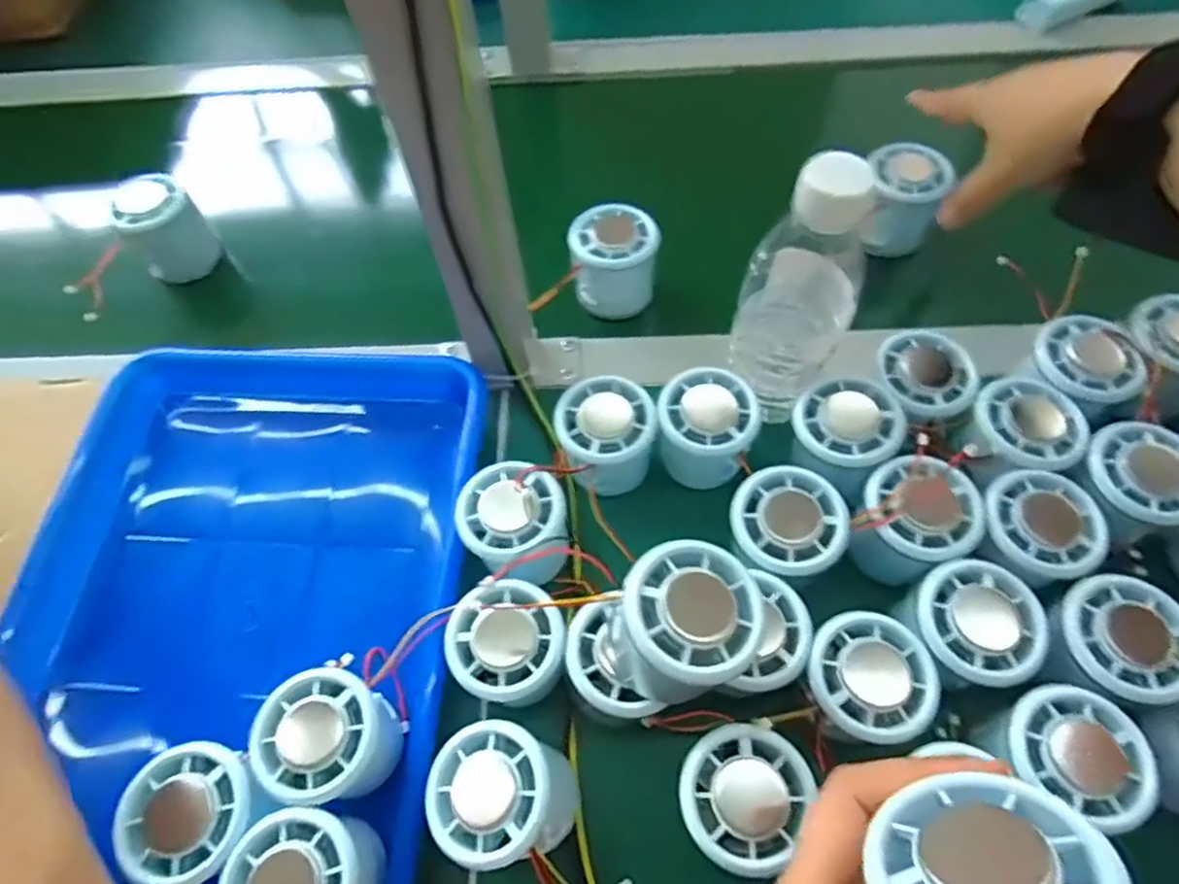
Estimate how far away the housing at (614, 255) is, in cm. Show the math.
Endpoints: (613, 203), (613, 320)
Real span ≈ 8.2 cm
Apparent span = 320 - 203 = 117 px
Focal length ≈ 680 px
Distance from the camera = focal length · real span / apparent span = 680 · 8.2 / 117 = 47.7 cm
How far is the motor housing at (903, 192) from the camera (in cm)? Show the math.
Endpoints: (908, 141), (908, 255)
Real span ≈ 8.2 cm
Apparent span = 255 - 141 = 114 px
Distance from the camera = focal length · real span / apparent span = 680 · 8.2 / 114 = 48.9 cm
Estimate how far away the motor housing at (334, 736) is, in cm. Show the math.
Endpoints: (248, 737), (403, 737)
Real span ≈ 7.5 cm
Apparent span = 403 - 248 = 155 px
Distance from the camera = focal length · real span / apparent span = 680 · 7.5 / 155 = 32.9 cm
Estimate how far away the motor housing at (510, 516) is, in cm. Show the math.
Endpoints: (510, 460), (511, 578)
Real span ≈ 6.7 cm
Apparent span = √((511 - 510)² + (578 - 460)²) = 118 px
Distance from the camera = focal length · real span / apparent span = 680 · 6.7 / 118 = 38.6 cm
